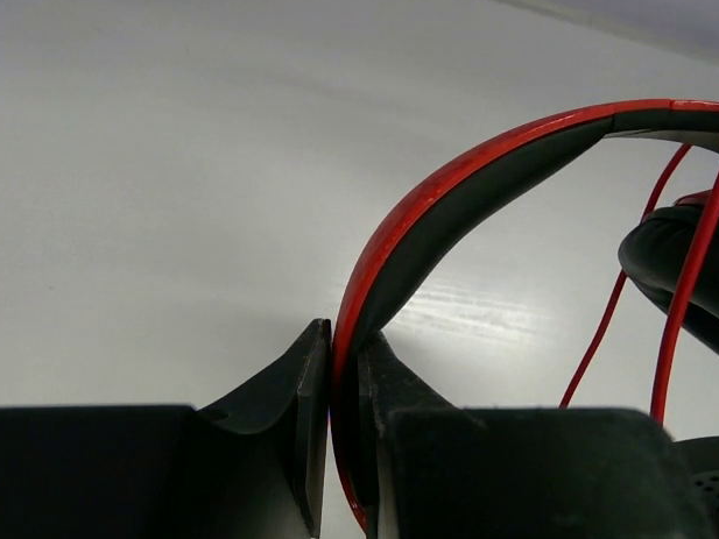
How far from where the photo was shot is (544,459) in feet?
0.110

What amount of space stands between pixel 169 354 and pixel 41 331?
8.6 cm

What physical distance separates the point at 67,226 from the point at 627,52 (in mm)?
525

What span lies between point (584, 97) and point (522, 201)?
0.132 meters

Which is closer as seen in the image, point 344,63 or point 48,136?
point 48,136

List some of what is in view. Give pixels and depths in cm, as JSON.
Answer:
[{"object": "red-and-black headband", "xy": [453, 185], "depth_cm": 11.2}]

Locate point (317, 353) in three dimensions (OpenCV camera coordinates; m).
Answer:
(-0.010, 0.020, 0.111)

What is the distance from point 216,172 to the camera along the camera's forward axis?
35.4 cm

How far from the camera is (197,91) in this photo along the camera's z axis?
367 millimetres

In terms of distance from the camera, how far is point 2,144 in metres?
0.332

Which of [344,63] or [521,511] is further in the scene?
[344,63]

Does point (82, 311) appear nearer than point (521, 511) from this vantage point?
No

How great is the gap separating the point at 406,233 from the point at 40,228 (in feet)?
1.045

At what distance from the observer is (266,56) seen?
384 millimetres

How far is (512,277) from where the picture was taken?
375 mm

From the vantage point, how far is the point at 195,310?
1.076 feet

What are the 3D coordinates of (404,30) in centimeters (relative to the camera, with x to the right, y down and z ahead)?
(4.1, -21.5, 41.3)

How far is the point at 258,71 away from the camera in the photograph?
0.379 metres
